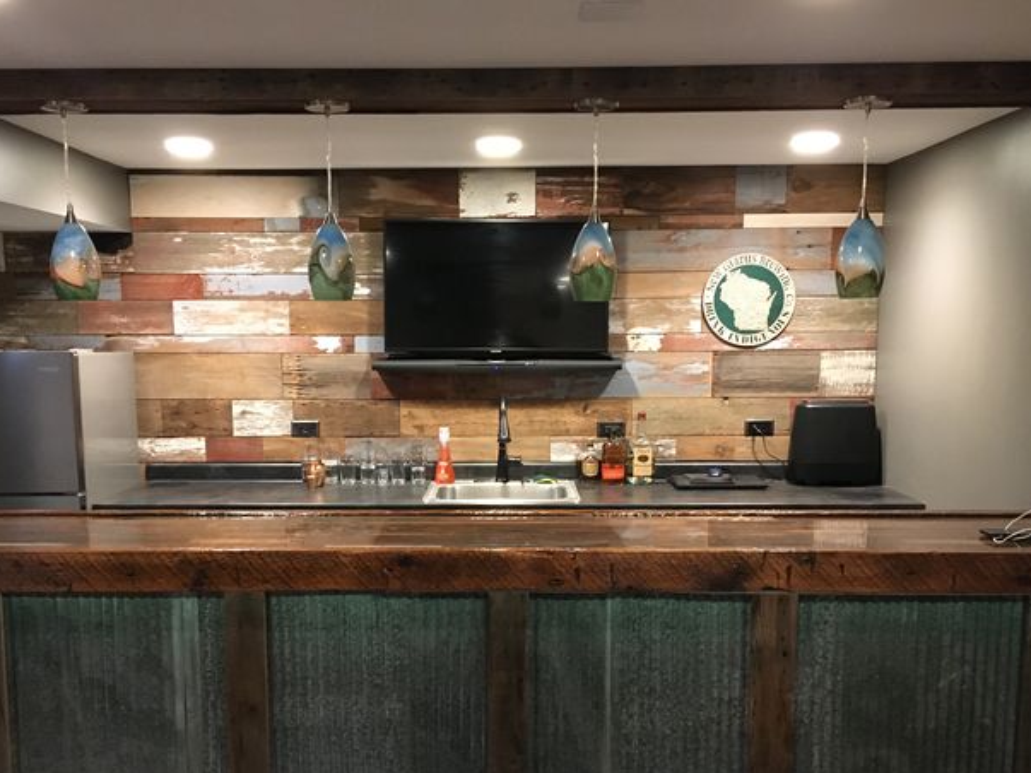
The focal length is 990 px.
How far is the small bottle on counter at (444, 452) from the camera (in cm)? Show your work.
Opposite edges: (444, 426), (444, 485)
Actual span ≈ 30.1 cm
Span in pixels = 485 - 426 = 59 px
Distance = focal length · actual span / span in pixels = 990 · 30.1 / 59 = 505.1 cm
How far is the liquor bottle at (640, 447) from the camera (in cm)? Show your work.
Opposite edges: (641, 410), (641, 483)
Actual span ≈ 37.0 cm
Span in pixels = 483 - 410 = 73 px
Distance = focal length · actual span / span in pixels = 990 · 37.0 / 73 = 501.8 cm
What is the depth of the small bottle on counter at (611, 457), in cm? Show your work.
Opposite edges: (613, 437), (613, 483)
Actual span ≈ 23.1 cm
Span in pixels = 483 - 437 = 46 px
Distance = focal length · actual span / span in pixels = 990 · 23.1 / 46 = 497.2 cm
